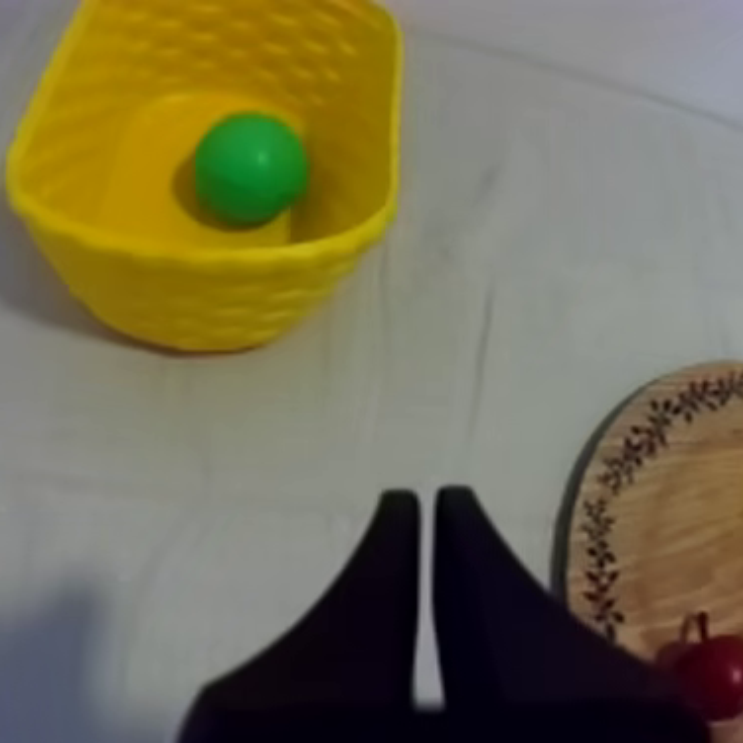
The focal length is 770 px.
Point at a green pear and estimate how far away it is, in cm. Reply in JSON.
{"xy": [249, 168], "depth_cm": 42.6}
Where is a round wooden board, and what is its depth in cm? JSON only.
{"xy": [651, 485], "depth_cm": 45.1}
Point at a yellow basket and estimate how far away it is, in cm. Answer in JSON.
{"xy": [109, 247], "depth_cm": 32.1}
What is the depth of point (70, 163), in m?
0.394
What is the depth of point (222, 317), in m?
0.384
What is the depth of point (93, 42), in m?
0.397
